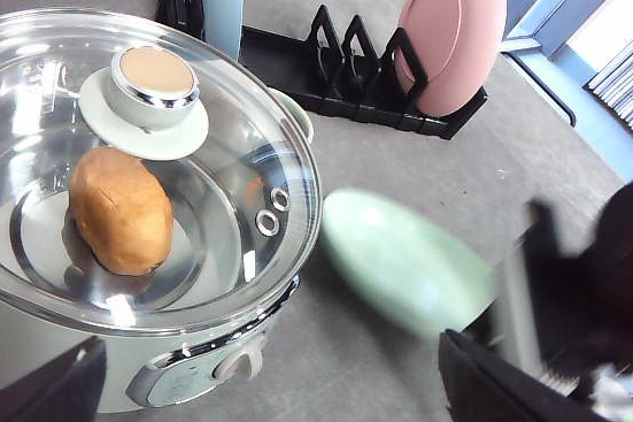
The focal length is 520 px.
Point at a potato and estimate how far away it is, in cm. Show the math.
Location: (118, 201)
Opposite edges: (82, 156), (159, 264)
Size in pixels = sqrt((159 - 82)^2 + (264 - 156)^2) = 133 px
True size ≈ 8.7 cm
Distance = focal length * true size / size in pixels = 520 * 8.7 / 133 = 34.0 cm
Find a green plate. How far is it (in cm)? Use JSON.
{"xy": [411, 270], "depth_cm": 50.1}
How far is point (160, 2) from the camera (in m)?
0.61
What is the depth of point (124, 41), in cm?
37.4
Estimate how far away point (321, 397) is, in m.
0.42
